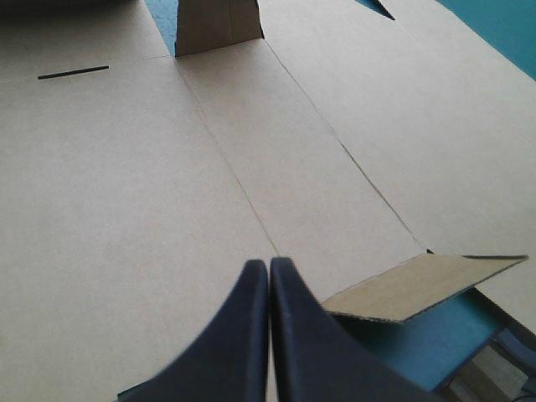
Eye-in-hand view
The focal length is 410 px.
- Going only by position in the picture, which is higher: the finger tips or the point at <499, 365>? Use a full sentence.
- The finger tips are higher in the picture.
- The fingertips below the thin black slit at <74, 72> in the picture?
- Yes.
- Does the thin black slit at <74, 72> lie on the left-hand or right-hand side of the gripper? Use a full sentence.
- Measured against the claw, the thin black slit at <74, 72> lies left.
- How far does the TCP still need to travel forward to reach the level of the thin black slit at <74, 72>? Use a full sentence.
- The fingertips would come level with the thin black slit at <74, 72> after a forward move of 11 inches.
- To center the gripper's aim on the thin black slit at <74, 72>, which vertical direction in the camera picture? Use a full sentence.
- To face the thin black slit at <74, 72> head-on, the arm should shift in its camera frame up.
